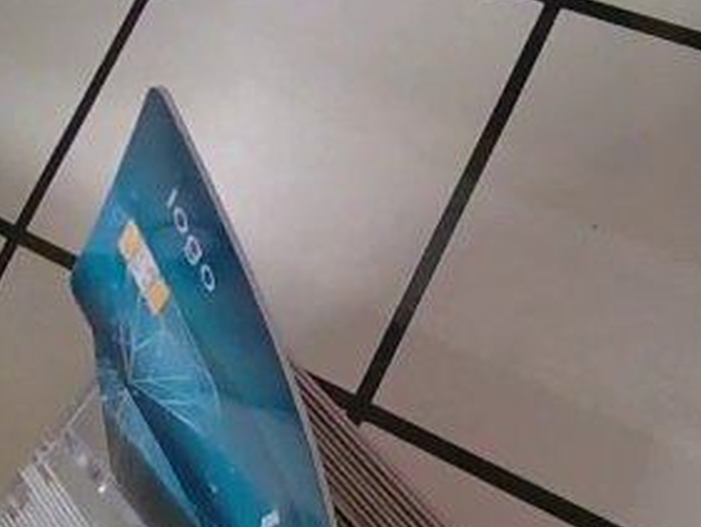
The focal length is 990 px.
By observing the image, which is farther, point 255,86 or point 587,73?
point 255,86

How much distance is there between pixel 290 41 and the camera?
0.236 meters

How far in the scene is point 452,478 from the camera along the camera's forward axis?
0.653 ft

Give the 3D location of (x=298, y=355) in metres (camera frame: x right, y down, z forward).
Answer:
(-0.011, 0.020, 0.215)

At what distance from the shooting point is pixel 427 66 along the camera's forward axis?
0.735ft

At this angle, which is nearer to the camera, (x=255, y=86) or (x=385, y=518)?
(x=385, y=518)

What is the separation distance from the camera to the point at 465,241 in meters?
0.211

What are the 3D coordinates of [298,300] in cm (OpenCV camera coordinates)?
(-1.2, 0.8, 21.8)

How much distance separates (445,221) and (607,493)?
6.5cm

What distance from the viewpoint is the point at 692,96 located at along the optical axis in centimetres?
20.5

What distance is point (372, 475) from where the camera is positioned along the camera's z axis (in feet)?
0.658

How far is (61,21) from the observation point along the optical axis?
0.845ft

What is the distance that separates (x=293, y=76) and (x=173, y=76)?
0.104 ft

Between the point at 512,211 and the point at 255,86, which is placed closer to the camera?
the point at 512,211

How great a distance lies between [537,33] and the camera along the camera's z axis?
219 millimetres

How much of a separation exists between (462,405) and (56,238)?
0.108m

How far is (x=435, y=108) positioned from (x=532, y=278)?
0.147ft

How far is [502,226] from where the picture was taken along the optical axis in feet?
0.688

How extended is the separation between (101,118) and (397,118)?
0.077 m

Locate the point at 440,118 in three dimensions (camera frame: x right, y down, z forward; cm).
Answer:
(2.0, -3.2, 22.0)
